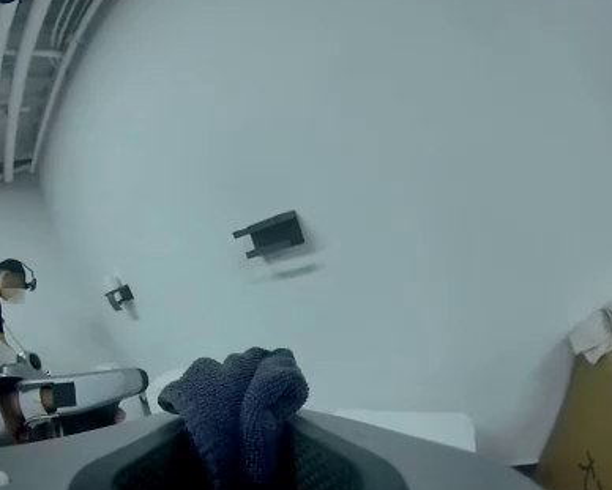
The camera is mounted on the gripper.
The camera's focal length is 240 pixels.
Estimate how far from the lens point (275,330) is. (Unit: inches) 32.3 inches
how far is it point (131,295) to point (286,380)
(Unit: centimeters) 149.5 centimeters
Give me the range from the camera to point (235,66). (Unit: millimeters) 640 millimeters
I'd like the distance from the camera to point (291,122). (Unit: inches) 25.1 inches
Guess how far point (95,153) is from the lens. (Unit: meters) 0.970 meters
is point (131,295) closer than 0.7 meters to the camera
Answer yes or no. No
